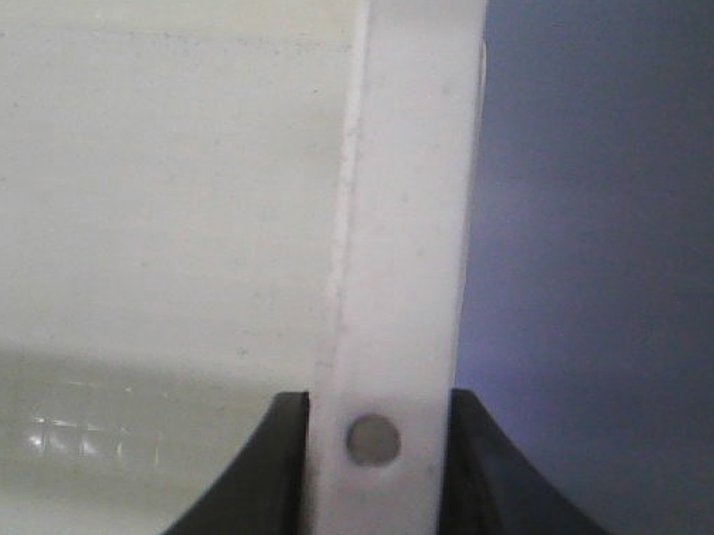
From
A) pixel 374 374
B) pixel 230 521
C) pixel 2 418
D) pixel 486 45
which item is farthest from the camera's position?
pixel 486 45

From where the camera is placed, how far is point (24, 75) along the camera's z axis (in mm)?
344

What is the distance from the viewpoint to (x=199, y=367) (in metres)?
0.314

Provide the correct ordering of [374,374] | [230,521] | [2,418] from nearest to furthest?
[230,521] → [374,374] → [2,418]

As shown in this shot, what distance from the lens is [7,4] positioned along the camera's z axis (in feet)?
1.096

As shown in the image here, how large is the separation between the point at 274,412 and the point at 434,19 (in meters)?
0.064

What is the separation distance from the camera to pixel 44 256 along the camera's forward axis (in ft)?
1.076

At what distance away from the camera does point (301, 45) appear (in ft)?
1.088

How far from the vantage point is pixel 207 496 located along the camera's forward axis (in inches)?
3.38

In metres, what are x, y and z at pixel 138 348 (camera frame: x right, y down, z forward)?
(-0.097, 0.036, 0.316)

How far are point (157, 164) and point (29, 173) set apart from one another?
0.215 feet

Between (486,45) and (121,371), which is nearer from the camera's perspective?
(121,371)

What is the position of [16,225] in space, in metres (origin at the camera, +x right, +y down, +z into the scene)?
(-0.160, -0.020, 0.335)

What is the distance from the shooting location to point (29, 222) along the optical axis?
33.3 centimetres

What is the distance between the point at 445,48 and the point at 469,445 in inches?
2.29

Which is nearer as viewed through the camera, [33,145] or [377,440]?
[377,440]

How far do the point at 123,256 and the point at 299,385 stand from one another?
0.099 meters

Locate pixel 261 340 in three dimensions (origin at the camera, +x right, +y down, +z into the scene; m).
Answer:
(-0.044, 0.033, 0.321)

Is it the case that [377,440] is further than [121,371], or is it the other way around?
[121,371]

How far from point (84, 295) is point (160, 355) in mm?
46

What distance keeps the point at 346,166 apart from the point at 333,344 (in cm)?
3.1

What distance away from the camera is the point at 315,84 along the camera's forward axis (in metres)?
0.322

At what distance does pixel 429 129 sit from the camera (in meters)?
0.108
